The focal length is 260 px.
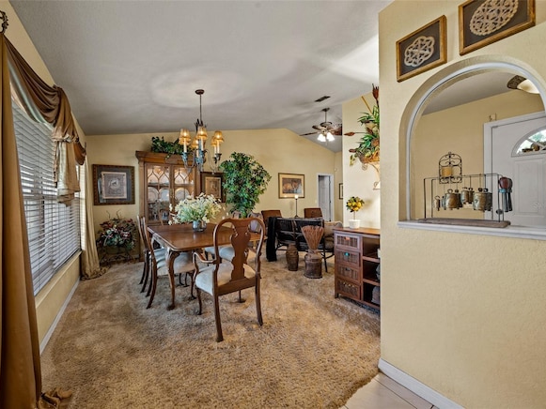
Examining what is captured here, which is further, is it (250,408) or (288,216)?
(288,216)

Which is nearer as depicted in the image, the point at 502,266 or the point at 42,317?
the point at 502,266

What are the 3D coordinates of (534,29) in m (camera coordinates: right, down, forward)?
(1.13, -0.76, 1.14)

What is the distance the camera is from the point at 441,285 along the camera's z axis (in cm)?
149

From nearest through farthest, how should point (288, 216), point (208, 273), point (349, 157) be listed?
point (208, 273), point (349, 157), point (288, 216)

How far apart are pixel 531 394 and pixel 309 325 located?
1.48 meters

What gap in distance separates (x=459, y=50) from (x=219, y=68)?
2187 mm

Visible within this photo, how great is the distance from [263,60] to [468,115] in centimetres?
274

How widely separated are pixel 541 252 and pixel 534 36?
943mm

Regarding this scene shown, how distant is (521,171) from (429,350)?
259 centimetres

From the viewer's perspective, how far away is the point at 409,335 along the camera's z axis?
165 cm

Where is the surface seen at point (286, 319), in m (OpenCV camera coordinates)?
(0.12, 1.12, 2.50)

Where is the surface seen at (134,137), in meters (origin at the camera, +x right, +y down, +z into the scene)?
(-2.67, -1.29, 4.88)

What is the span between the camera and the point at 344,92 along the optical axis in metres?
3.88

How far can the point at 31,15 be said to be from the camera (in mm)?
1649

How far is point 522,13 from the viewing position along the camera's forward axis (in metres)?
1.16

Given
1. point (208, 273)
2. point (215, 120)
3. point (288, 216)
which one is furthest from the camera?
point (288, 216)

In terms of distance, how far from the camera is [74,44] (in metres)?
1.97

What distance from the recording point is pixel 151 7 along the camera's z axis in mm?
1729

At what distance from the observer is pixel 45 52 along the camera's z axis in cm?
202

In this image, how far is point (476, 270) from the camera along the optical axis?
1.35 m

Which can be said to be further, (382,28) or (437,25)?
(382,28)

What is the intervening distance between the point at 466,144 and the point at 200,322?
3848 millimetres
